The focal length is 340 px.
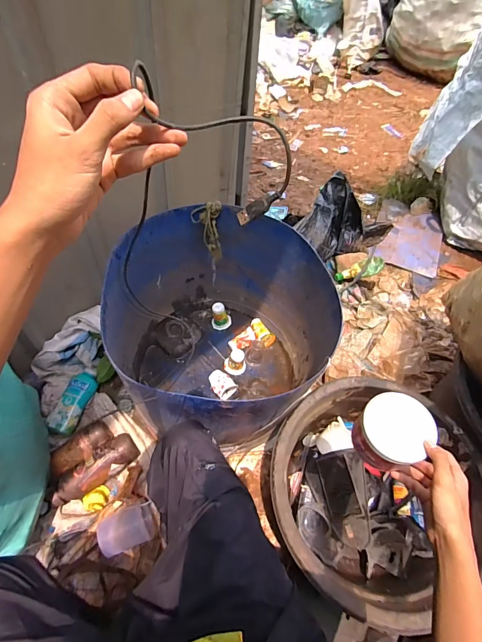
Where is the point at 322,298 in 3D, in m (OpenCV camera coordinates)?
(0.213, -0.057, 0.904)

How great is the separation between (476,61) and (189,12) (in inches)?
46.85

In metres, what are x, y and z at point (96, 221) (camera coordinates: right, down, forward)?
(-0.424, -0.292, 0.991)

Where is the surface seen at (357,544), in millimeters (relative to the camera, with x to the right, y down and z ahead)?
(273, 531, 808)

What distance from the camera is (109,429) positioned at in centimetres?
102.9

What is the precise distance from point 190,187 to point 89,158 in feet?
2.991

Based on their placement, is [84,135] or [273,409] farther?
[273,409]

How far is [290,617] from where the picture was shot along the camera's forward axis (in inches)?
18.93

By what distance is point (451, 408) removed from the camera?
39.46 inches

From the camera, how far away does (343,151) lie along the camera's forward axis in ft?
7.027

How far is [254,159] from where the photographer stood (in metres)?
2.026

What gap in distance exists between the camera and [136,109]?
233mm

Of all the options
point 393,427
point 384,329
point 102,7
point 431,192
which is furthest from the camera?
point 431,192

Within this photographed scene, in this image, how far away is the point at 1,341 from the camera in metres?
0.242

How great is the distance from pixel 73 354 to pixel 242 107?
949 mm

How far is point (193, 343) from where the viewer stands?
46.88 inches

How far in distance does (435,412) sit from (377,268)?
0.703m

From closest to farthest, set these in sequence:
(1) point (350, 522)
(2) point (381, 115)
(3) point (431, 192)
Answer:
(1) point (350, 522) < (3) point (431, 192) < (2) point (381, 115)

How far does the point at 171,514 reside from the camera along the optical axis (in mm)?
578

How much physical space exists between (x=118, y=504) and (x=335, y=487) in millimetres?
617

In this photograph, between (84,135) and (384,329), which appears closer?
(84,135)

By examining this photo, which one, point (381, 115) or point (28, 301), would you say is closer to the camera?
point (28, 301)

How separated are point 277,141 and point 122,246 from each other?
172.8 cm
